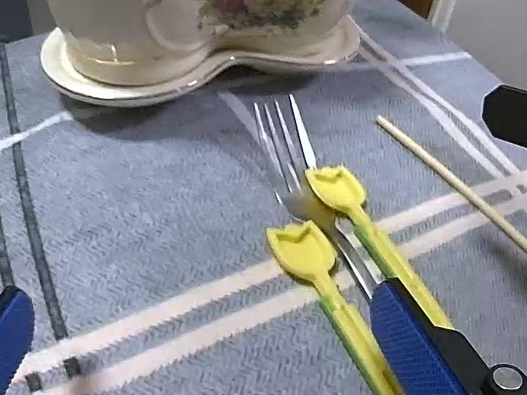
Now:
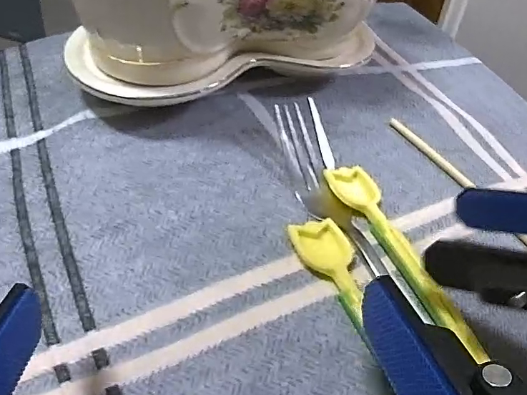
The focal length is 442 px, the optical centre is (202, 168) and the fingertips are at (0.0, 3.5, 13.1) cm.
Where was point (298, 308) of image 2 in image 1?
[278, 315]
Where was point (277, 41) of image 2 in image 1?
[256, 37]
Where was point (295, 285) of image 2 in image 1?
[274, 291]
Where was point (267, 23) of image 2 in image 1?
[245, 19]
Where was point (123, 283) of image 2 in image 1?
[95, 289]
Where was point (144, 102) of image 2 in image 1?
[121, 103]
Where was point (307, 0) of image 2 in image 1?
out of view
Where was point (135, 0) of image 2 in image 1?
out of view
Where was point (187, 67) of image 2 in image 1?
[164, 66]
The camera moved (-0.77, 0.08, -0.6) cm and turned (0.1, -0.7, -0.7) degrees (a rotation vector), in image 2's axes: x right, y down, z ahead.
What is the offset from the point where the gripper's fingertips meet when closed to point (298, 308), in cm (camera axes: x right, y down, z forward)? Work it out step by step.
Match in image 1: (278, 315)
Lens distortion: too large to triangulate
Estimated depth ≈ 15.6 cm
Right of the camera ≈ 3.6 cm
Down from the camera ≈ 5.2 cm
From the fingertips = (right, down, depth) - fingertips = (3.6, 5.2, 15.6) - (0.0, 3.5, 13.1) = (3.6, 1.7, 2.5) cm
Between the fingers? no
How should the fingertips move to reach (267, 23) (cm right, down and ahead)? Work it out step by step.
Match in image 1: (245, 19)
Lens distortion: small
With the camera's turn undone = (245, 19) rotated by (-0.1, 0.7, 0.7) degrees = (252, 20)
Shift in x = 252 - 267 = -15 px
Pixels from centre = 252 - 202 = 50 px
Depth = (focal length * move right - pixels from centre * move ahead) / shift = (442 * (-0.77) - 50 * (-0.6)) / (-15) = (-340.34 - (-30)) / (-15) = -310.34 / (-15) = 20.7 cm
Right of the camera ≈ 3.2 cm
Down from the camera ≈ -7.1 cm
From the fingertips = (right, down, depth) - fingertips = (3.2, -7.1, 20.7) - (0.0, 3.5, 13.1) = (3.2, -10.6, 7.6) cm
Between the fingers? no
